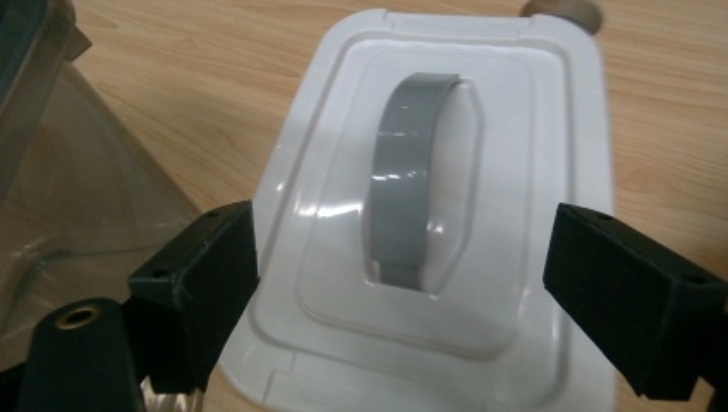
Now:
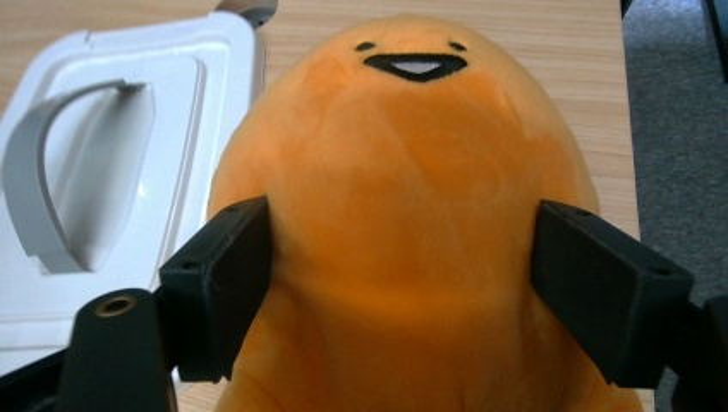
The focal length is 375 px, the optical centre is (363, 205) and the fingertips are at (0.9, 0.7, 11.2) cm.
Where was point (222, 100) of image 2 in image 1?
[563, 120]
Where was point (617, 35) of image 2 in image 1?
out of view
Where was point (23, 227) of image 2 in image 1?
[380, 229]
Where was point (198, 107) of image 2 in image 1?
[532, 121]
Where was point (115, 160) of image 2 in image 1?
[440, 168]
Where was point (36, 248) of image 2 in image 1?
[383, 254]
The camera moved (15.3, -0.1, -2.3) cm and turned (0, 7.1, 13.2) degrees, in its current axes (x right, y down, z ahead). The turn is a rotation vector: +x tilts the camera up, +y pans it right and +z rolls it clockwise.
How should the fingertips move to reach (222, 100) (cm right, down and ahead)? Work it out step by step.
Match in image 1: (563, 120)
Lens distortion: small
With the camera's turn undone = (563, 120) rotated by (0, -7.1, -13.2) degrees = (484, 88)
Parallax in x = 484 − 222 = 262 px
Pixels from centre = 484 − 363 = 121 px
Depth = (focal length × move right − pixels from centre × move ahead) / parallax = (375 × 15.3 − 121 × (-2.3)) / 262 = (5737.5 − (-278.3)) / 262 = 6015.8 / 262 = 23.0 cm
Right of the camera = (x − centre x) × depth / focal length = (222 − 363) × 23.0 / 375 = -8.6 cm
Down from the camera = (y − centre y) × depth / focal length = (100 − 205) × 23.0 / 375 = -6.4 cm
From the fingertips = (right, down, depth) − fingertips = (-8.6, -6.4, 23.0) − (0.9, 0.7, 11.2) = (-9.5, -7.1, 11.8) cm
Is that point where the fingertips would close? no
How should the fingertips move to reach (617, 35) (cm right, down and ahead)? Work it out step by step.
Match in image 1: out of view, so can't triangulate
Estimated depth ≈ 21.9 cm
Right of the camera ≈ 15.0 cm
Down from the camera ≈ -10.1 cm
From the fingertips = (right, down, depth) − fingertips = (15.0, -10.1, 21.9) − (0.9, 0.7, 11.2) = (14.1, -10.8, 10.7) cm
Is that point where the fingertips would close? no
